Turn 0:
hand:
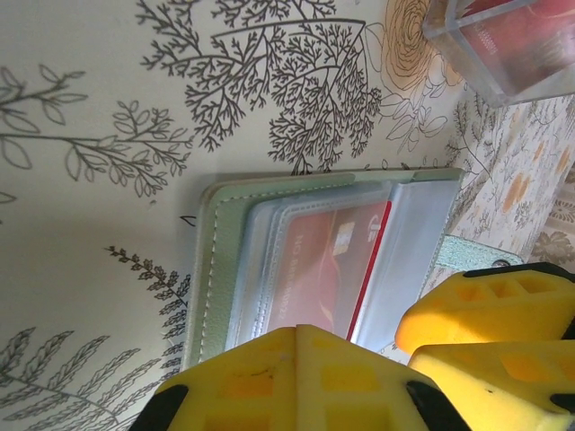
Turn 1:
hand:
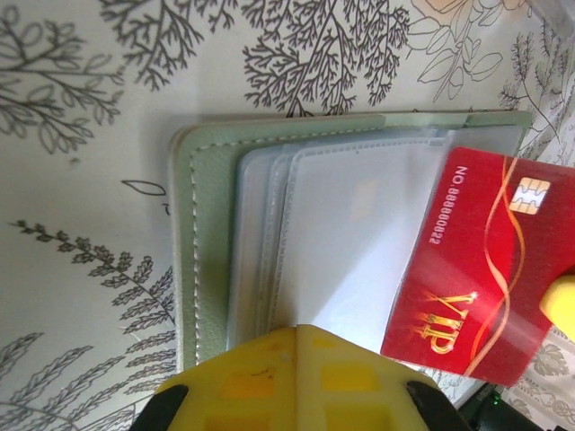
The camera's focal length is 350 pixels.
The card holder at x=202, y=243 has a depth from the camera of 0.072 metres.
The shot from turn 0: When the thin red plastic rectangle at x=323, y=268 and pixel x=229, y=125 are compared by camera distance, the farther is the thin red plastic rectangle at x=323, y=268.
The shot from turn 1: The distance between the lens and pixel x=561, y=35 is 0.148 metres.
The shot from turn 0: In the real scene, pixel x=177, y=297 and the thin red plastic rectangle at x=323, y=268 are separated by 0.046 metres, point to point.
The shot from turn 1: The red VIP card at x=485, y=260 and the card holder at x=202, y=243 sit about 0.092 metres from each other.
